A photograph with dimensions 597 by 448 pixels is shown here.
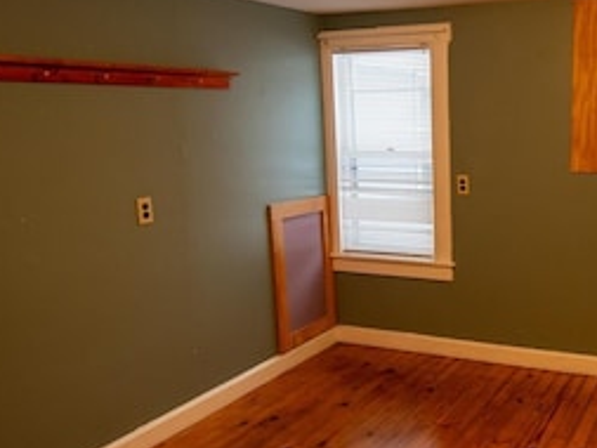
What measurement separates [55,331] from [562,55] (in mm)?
2973

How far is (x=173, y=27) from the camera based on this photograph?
3524mm

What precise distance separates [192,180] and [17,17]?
1059mm

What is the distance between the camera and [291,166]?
4.27 m

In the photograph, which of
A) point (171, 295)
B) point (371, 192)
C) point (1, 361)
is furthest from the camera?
point (371, 192)

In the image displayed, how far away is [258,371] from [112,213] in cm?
138

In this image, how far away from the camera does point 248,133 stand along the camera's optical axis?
395 cm

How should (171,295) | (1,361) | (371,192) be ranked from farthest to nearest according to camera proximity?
1. (371,192)
2. (171,295)
3. (1,361)

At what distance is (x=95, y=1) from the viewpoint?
3.20m

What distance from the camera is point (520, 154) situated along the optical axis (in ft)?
12.4

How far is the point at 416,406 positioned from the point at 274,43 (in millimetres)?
2348

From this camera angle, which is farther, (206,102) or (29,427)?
(206,102)

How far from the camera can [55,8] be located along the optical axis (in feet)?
10.0

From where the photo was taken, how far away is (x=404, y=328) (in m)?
4.48

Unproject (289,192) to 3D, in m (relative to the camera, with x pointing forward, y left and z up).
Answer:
(4.26, 0.01, 0.20)

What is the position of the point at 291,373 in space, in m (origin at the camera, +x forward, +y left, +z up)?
(4.27, 0.00, -0.98)

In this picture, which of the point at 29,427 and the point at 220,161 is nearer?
the point at 29,427

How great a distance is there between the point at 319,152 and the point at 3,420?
7.88 feet

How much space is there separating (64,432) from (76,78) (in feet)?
5.06

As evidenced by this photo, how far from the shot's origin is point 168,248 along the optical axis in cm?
356

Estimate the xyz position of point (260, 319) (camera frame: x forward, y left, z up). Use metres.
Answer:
(4.13, 0.18, -0.60)

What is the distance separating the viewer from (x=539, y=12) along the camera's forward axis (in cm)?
361

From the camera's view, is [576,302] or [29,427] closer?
[29,427]
